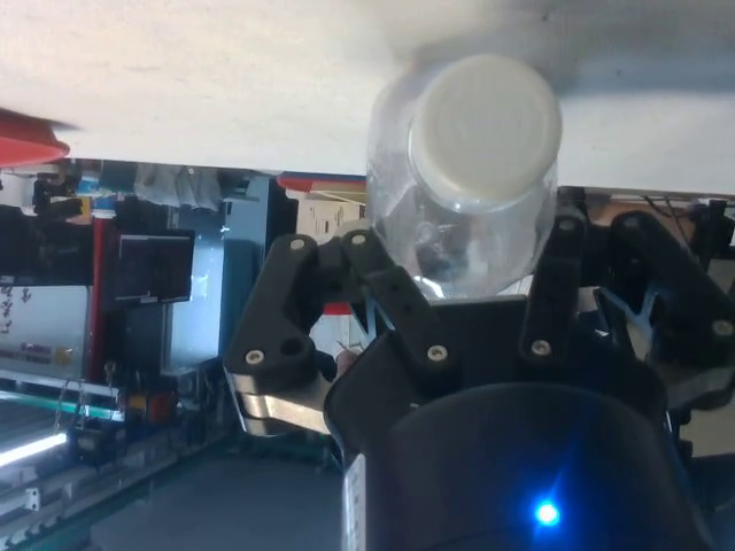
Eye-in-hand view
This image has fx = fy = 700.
pixel (x=18, y=408) camera depth ... 4.46 meters
pixel (x=146, y=474) depth ... 3.82 meters
pixel (x=15, y=511) depth ... 3.28 meters
depth order pixel (x=594, y=142) vs pixel (x=208, y=390) - farther ... pixel (x=208, y=390)
range to pixel (x=45, y=251) ... 2.39 meters
distance from camera to pixel (x=303, y=49) ... 0.22 meters
distance between pixel (x=208, y=390) and pixel (x=18, y=408) ... 1.18 meters
